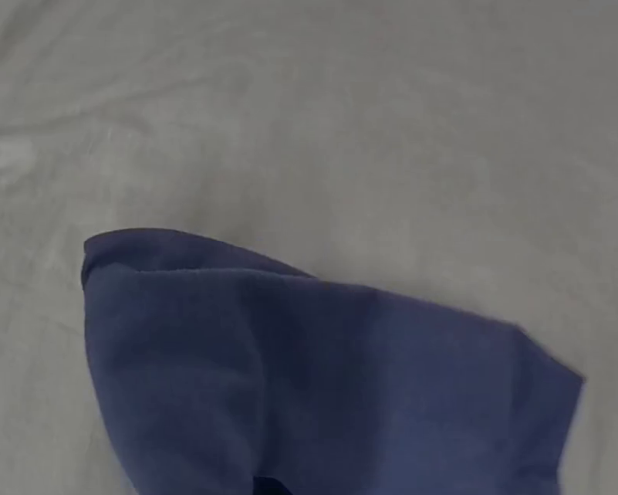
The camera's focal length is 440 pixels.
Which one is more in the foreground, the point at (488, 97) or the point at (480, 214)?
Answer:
The point at (480, 214).
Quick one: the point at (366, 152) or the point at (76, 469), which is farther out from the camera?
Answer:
The point at (366, 152).
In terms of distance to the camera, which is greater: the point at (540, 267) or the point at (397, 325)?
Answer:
The point at (540, 267).
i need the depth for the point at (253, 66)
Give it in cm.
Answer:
28.8 cm.
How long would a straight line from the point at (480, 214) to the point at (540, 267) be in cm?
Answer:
5.3 cm.
